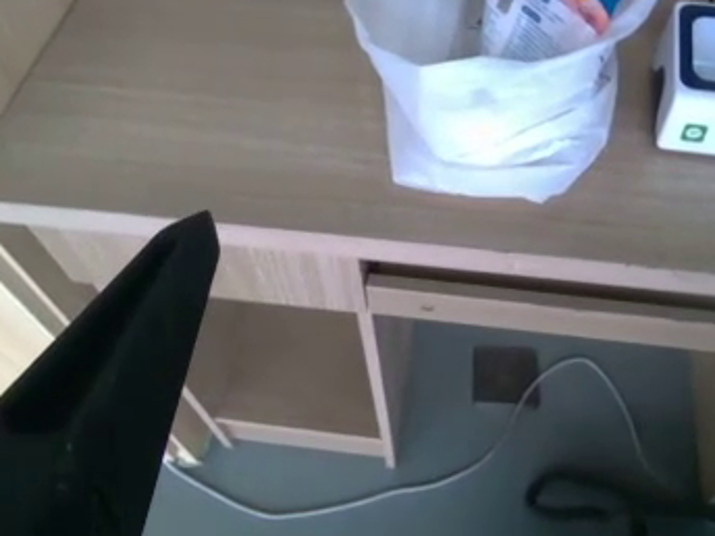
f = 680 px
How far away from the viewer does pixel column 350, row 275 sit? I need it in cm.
55.6 centimeters.

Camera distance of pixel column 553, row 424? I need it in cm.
107.6 centimeters.

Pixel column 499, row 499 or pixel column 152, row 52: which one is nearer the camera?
Pixel column 152, row 52.

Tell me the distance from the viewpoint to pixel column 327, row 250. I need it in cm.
50.2 centimeters.

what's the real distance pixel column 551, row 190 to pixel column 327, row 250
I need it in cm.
16.4 centimeters.

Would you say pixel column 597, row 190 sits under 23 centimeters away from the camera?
No.

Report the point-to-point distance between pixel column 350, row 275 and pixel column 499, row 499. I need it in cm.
61.9 centimeters.

